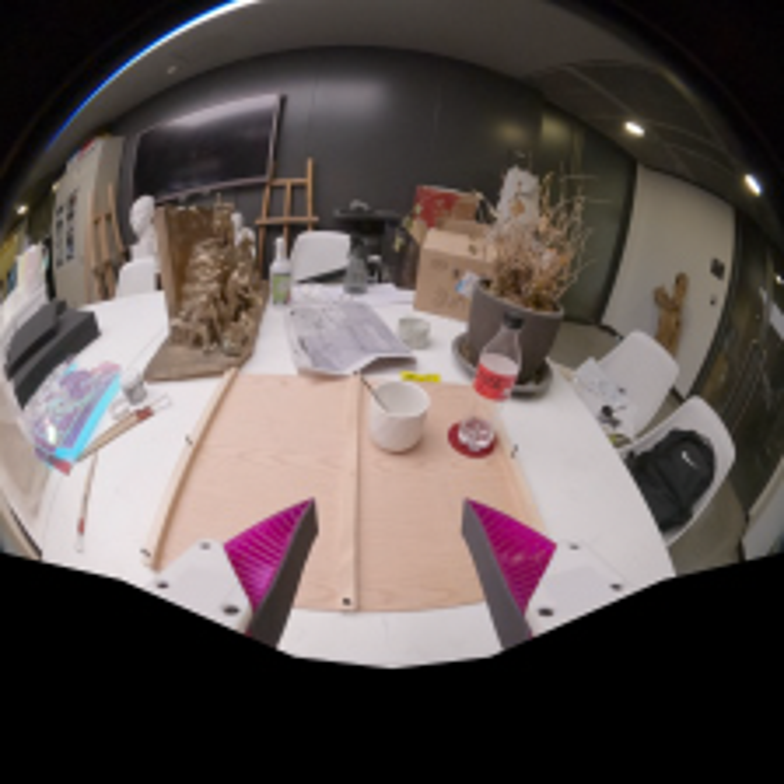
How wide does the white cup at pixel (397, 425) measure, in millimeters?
My estimate is 77 mm.
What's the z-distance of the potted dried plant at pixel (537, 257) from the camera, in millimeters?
598 mm, roughly.
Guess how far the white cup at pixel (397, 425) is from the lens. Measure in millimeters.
443 mm or so.
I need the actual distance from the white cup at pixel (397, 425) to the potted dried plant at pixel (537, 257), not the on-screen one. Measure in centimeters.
roughly 50.6 cm
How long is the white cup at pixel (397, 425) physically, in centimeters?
I'd guess 11.1 cm.
